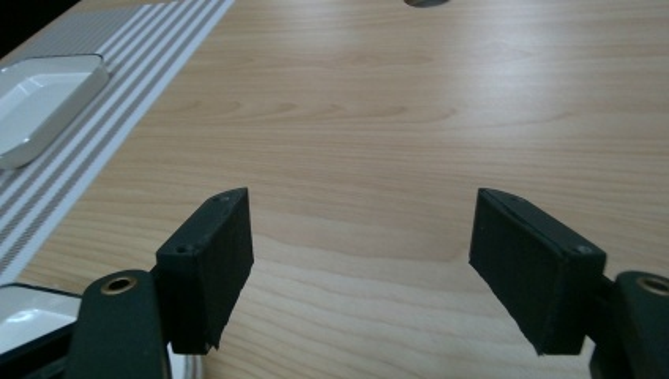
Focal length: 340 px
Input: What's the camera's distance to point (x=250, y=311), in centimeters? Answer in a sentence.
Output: Point (x=250, y=311) sits 17.2 centimeters from the camera.
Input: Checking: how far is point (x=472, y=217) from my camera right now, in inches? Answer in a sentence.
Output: Point (x=472, y=217) appears at a camera distance of 7.0 inches.
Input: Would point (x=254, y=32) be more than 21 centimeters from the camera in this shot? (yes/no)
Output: Yes
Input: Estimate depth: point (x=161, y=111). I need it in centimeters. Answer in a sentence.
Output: Seen from the camera, point (x=161, y=111) lies at a depth of 30.1 centimeters.
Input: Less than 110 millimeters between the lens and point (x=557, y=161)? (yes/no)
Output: No
